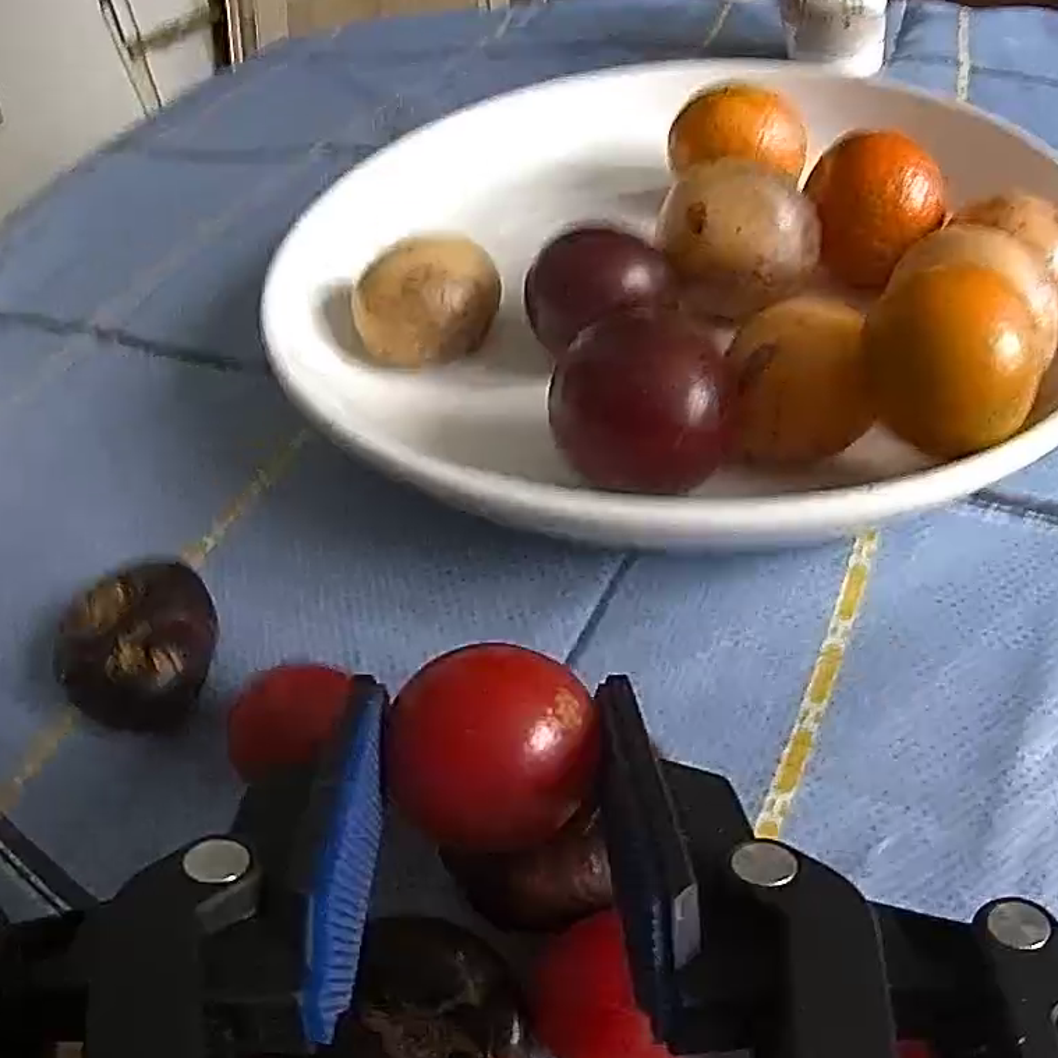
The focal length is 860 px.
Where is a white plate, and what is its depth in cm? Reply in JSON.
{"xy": [538, 161], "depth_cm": 32.1}
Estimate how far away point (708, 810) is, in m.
0.086
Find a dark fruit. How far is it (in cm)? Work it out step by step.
Location: (639, 393)
Endpoints: (549, 402), (732, 402)
Size in pixels = 732 - 549 = 183 px
True size ~ 3.7 cm
Distance = focal length * true size / size in pixels = 860 * 3.7 / 183 = 17.4 cm
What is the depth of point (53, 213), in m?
0.461
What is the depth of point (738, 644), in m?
0.169
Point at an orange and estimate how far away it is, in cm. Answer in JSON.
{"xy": [878, 191], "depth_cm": 20.7}
